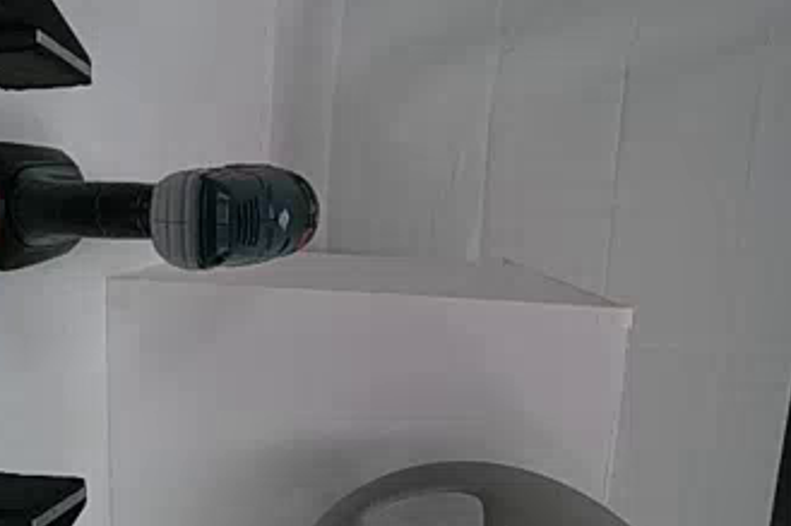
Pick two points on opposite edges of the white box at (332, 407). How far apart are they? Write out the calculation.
Physical size ≈ 39.8 cm
Edges: (112, 413), (619, 401)
Size in pixels = √((619 - 112)² + (413 - 401)²) = 507 px
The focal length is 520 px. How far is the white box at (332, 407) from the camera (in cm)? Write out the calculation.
Distance = focal length · physical size / size in pixels = 520 · 39.8 / 507 = 40.8 cm
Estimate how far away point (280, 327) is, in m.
0.40
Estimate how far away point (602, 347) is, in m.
0.39
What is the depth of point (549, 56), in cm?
91.0
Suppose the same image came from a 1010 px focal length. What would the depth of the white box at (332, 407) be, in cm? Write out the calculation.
Distance = focal length · physical size / size in pixels = 1010 · 39.8 / 507 = 79.3 cm
